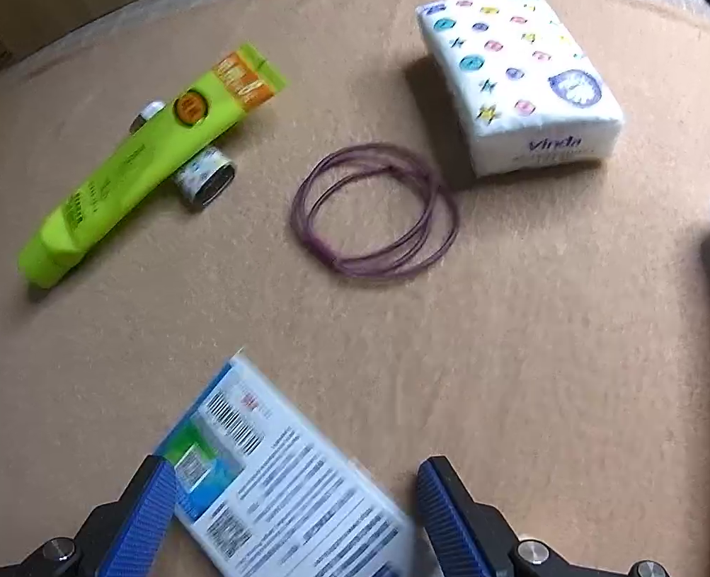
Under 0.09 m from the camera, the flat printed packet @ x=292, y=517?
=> No.
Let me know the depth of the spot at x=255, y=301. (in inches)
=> 6.1 in.
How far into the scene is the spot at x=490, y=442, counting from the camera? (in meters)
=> 0.119 m.
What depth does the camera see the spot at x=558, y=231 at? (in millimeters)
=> 134 mm.
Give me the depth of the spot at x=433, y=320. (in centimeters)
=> 13.6 cm.
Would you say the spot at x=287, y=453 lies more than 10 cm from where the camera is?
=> Yes.
